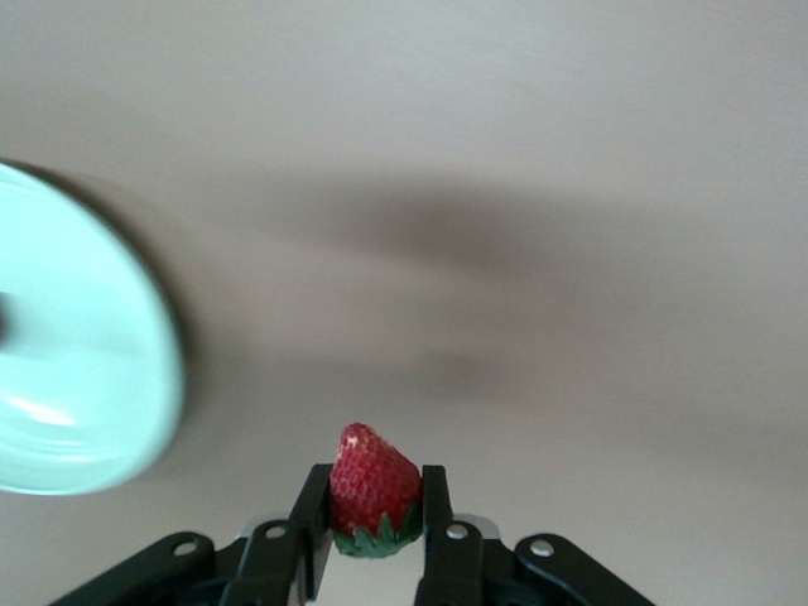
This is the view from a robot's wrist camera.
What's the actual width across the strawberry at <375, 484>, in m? 0.027 meters
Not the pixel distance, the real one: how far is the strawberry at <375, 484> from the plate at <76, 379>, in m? 0.236 meters
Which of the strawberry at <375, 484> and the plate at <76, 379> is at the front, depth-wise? The strawberry
